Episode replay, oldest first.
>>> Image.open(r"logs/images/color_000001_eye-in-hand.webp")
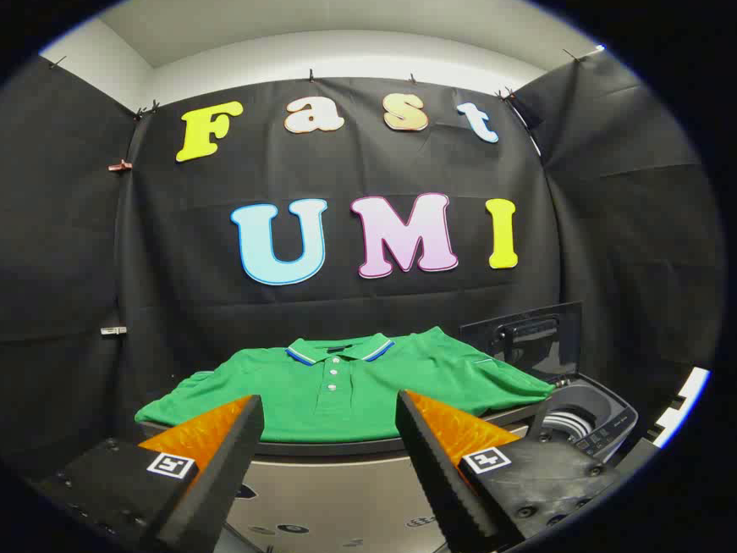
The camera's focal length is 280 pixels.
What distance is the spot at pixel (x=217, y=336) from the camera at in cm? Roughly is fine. 83
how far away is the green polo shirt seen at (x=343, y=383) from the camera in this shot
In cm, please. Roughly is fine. 28
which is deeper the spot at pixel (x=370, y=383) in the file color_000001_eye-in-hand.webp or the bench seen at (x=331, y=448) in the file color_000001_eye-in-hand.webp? spot at pixel (x=370, y=383) in the file color_000001_eye-in-hand.webp
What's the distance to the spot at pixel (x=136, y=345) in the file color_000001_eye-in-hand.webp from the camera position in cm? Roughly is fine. 74
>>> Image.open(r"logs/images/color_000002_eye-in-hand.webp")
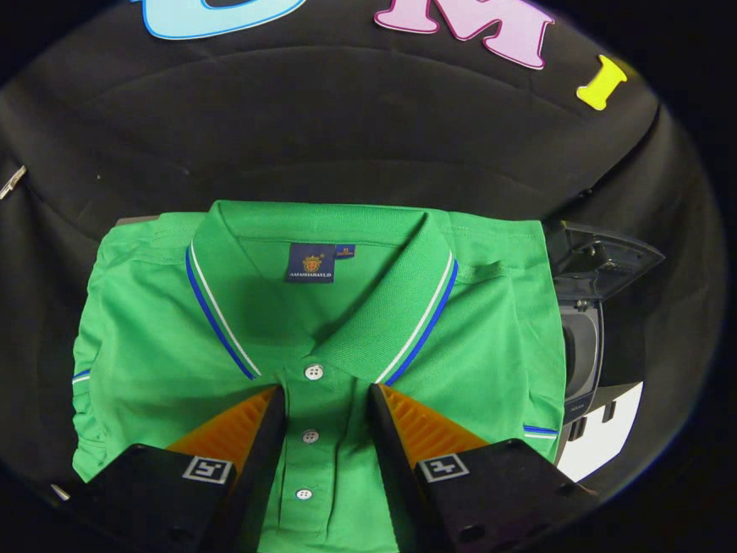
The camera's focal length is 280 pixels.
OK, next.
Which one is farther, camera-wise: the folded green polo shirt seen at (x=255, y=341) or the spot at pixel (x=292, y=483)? folded green polo shirt seen at (x=255, y=341)
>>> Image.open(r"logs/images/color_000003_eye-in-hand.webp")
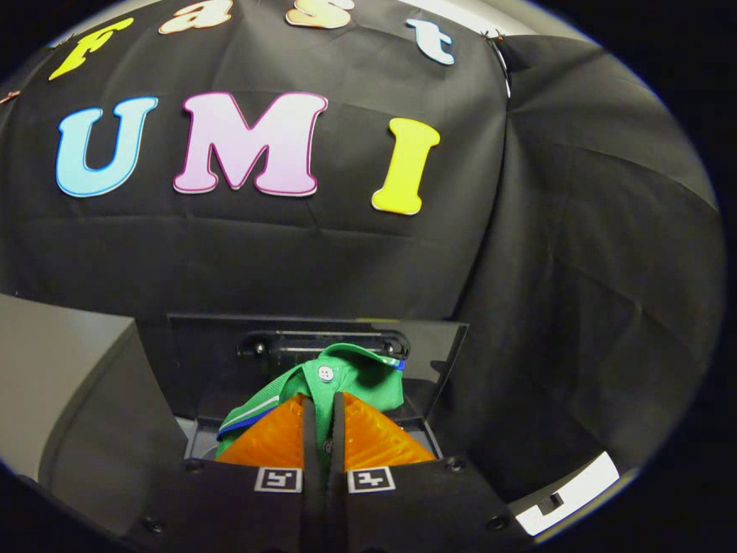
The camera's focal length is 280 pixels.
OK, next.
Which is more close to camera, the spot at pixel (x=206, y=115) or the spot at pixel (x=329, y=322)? spot at pixel (x=329, y=322)
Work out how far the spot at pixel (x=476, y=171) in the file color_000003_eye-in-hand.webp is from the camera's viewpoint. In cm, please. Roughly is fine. 73
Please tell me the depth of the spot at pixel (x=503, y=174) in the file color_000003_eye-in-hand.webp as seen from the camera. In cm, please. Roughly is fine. 74
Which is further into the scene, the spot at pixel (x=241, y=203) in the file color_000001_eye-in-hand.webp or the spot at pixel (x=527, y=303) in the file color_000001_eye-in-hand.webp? spot at pixel (x=527, y=303) in the file color_000001_eye-in-hand.webp
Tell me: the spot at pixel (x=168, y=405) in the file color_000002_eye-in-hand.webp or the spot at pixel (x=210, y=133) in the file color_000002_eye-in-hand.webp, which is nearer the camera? spot at pixel (x=168, y=405) in the file color_000002_eye-in-hand.webp
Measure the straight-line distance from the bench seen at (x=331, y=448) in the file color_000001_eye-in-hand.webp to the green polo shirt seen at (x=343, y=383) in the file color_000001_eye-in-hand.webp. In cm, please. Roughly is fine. 10
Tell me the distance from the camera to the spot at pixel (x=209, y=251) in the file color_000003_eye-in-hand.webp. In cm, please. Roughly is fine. 58
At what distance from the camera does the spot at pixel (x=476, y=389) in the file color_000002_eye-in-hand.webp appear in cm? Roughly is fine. 15
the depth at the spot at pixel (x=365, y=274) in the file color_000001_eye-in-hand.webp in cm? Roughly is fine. 91
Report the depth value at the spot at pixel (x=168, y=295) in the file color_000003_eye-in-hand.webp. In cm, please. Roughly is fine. 58
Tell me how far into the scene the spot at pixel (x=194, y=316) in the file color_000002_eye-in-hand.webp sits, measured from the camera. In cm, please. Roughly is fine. 15
